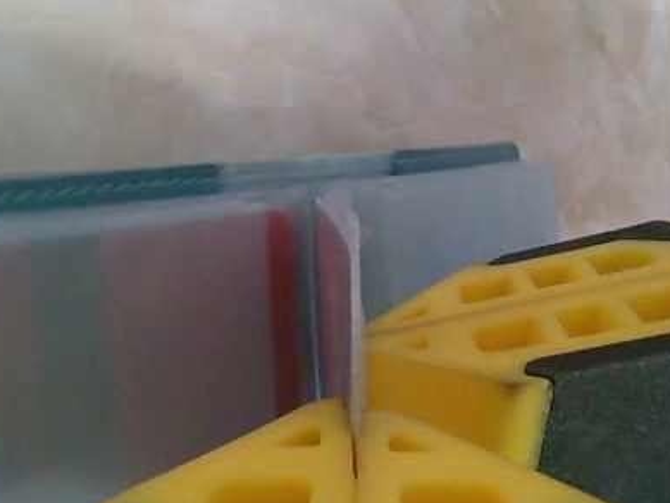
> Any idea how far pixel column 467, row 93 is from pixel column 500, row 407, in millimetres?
Roughly 145 millimetres in a straight line.
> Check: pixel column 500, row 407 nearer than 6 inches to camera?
Yes.
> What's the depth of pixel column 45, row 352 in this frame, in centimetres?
That's 11.7 centimetres.
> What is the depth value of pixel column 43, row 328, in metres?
That's 0.117 metres.
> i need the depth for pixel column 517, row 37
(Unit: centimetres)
Roughly 24.2 centimetres.
